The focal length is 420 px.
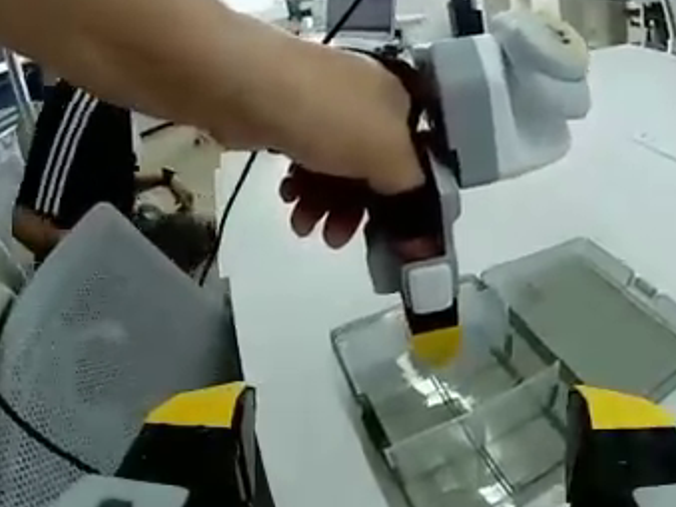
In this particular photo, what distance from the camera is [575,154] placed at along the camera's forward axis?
492 mm

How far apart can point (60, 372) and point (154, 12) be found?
0.785ft

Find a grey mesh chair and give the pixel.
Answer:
(94, 338)

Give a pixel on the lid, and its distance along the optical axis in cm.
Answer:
(605, 318), 26.2 cm

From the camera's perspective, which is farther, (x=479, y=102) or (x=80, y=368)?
(x=80, y=368)

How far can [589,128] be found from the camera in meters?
0.542

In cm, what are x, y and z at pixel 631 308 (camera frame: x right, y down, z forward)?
(22.0, 4.9, 26.1)

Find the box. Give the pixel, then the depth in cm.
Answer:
[479, 454], 23.3 cm

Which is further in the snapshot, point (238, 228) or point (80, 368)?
point (238, 228)

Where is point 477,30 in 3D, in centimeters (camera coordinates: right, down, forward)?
(6.2, -10.2, 16.5)

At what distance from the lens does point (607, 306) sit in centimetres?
27.0

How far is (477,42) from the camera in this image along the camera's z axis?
5.91 inches

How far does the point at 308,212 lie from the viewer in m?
0.214

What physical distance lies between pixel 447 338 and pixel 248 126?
0.495 feet

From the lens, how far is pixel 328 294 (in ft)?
1.309

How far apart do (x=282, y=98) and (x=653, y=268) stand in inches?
13.69

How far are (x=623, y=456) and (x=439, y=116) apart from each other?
14.1 centimetres

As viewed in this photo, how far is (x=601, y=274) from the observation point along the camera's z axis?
29.5 cm

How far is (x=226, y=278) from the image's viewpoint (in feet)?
1.523

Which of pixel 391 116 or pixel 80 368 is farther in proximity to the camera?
pixel 80 368
